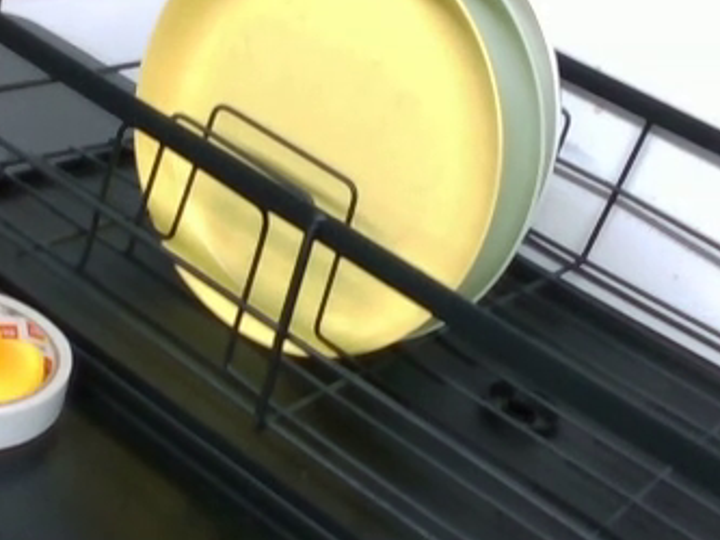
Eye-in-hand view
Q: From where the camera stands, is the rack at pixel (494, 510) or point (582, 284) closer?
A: The rack at pixel (494, 510) is closer.
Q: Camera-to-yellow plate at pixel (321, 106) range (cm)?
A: Around 59.7cm.
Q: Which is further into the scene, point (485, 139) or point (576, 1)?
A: point (576, 1)
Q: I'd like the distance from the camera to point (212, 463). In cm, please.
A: 52.0cm, roughly.
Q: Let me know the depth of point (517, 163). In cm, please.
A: Point (517, 163) sits about 55.3cm away.
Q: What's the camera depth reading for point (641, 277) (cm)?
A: That's 74.2cm.
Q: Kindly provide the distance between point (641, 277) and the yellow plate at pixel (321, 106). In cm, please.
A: It comes to 23.9cm.
